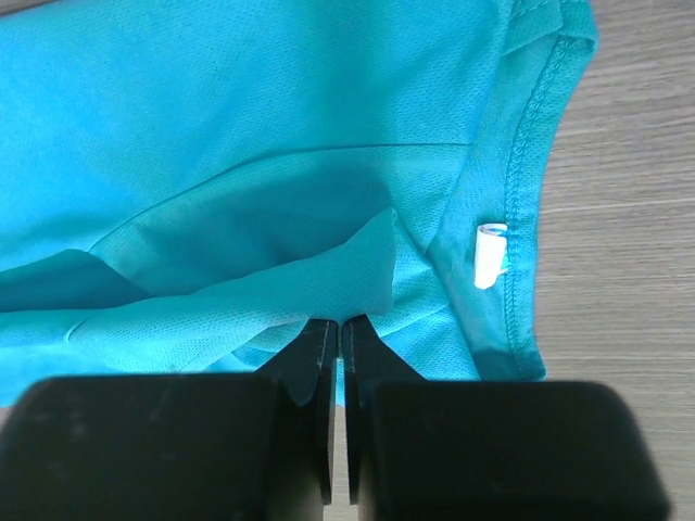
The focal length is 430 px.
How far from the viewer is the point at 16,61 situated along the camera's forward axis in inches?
6.21

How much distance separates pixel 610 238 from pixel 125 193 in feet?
0.68

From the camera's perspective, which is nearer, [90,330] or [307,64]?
[307,64]

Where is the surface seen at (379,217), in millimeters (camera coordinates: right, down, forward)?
(12, -17, 167)

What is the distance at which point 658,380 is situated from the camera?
21.9cm

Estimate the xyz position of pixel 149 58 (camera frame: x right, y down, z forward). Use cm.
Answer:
(-7.3, -7.3, 15.3)

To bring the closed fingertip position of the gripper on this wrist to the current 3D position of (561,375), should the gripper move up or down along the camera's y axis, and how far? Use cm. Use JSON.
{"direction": "down", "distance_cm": 4.4}

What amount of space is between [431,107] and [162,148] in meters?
0.11

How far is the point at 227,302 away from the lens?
0.16 meters

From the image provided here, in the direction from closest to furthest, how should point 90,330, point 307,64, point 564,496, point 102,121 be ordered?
point 564,496 < point 307,64 < point 102,121 < point 90,330

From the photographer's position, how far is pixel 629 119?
146 millimetres

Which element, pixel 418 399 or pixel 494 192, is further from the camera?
pixel 494 192

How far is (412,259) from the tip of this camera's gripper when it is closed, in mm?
41

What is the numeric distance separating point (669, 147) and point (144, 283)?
222 millimetres

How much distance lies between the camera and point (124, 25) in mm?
148

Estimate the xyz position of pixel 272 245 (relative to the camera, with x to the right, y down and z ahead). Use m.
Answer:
(-0.033, -0.006, 0.185)

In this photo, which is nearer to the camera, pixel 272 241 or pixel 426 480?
pixel 426 480

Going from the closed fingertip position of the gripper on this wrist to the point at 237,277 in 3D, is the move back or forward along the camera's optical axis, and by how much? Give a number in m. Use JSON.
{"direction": "forward", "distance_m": 0.043}

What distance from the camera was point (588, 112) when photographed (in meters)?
0.15

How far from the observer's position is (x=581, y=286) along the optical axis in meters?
0.19

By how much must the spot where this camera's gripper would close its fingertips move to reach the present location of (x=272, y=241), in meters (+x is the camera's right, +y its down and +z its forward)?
(-0.031, -0.026, 0.035)

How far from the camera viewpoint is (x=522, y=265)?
0.587 ft

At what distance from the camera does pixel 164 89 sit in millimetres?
159

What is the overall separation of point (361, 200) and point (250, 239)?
5.2 cm

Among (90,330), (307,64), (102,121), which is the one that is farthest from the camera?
(90,330)

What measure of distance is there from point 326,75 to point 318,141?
2.4cm

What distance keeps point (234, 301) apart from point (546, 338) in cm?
15.4
